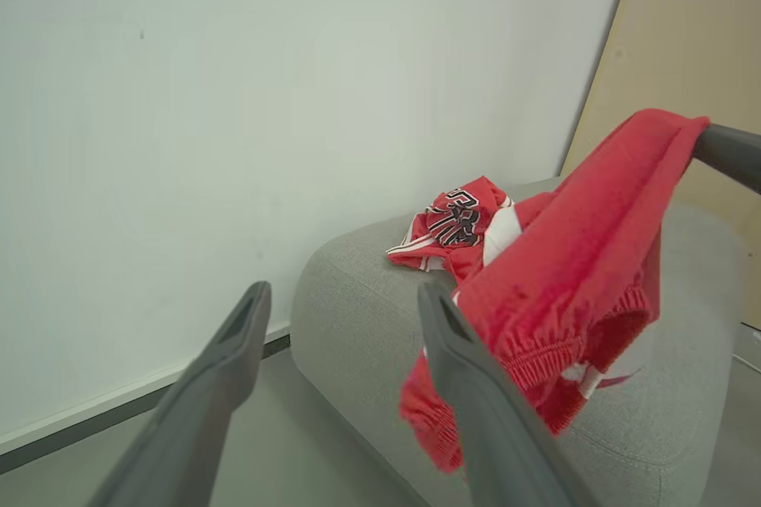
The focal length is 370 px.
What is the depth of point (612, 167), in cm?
20.9
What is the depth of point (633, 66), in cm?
105.4
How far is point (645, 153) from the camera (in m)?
0.20
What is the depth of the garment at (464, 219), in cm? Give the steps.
Physical size ~ 14.1 cm
Endpoints: (425, 271), (493, 183)
Apparent size = sqrt((493 - 425)**2 + (271 - 183)**2) = 111 px
Depth = focal length * physical size / apparent size = 370 * 14.1 / 111 = 47.0 cm
